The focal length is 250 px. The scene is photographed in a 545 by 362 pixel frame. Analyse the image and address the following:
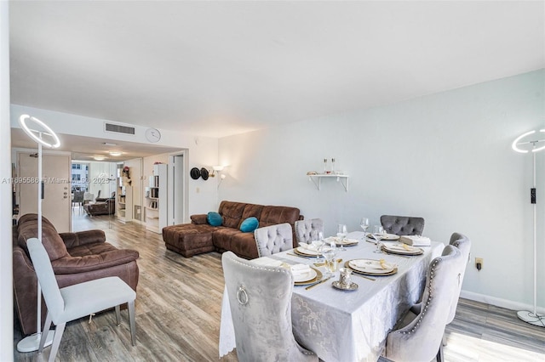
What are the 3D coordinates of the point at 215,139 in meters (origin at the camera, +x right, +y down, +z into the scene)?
(-1.47, -1.06, 6.48)

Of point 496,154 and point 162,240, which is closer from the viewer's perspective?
point 496,154

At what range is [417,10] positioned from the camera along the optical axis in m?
1.73

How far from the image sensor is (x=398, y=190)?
11.7 feet

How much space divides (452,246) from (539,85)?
2.30 metres

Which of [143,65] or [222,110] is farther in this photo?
[222,110]

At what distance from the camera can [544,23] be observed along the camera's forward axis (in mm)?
1873

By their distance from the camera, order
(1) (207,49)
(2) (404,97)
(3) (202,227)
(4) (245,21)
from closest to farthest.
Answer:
(4) (245,21) < (1) (207,49) < (2) (404,97) < (3) (202,227)

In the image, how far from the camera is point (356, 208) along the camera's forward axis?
156 inches

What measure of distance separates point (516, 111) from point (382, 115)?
1.43 metres

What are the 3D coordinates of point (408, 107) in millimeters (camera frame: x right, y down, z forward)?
(1869, -1014, 3490)

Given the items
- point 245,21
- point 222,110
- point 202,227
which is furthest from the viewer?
point 202,227

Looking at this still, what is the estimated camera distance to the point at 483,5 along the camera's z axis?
5.52 feet

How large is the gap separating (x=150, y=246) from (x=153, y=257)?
2.95 feet

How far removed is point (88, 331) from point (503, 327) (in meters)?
3.92

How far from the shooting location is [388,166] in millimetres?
3652

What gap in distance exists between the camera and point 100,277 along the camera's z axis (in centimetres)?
247

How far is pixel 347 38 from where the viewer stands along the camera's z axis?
205 cm

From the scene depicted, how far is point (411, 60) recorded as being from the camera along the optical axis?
95.6 inches

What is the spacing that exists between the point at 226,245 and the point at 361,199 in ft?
8.19

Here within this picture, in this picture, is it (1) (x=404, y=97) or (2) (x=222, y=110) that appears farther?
(2) (x=222, y=110)

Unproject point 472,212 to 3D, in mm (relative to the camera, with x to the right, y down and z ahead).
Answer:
(2381, 371, 3023)

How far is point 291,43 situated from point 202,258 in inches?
150
